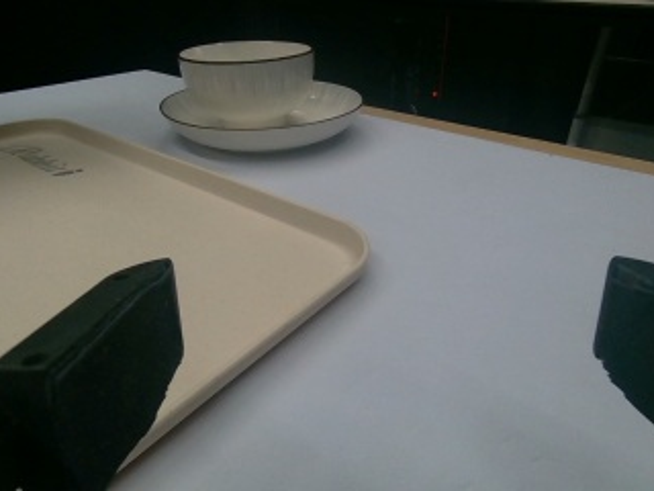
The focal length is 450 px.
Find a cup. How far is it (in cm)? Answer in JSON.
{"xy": [250, 76], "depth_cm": 34.0}
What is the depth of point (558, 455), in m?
0.14
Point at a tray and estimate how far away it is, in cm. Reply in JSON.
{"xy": [50, 205], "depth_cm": 28.1}
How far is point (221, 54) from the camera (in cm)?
41.1
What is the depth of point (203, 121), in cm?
40.3
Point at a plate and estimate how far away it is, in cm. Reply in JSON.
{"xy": [330, 103], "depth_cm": 43.0}
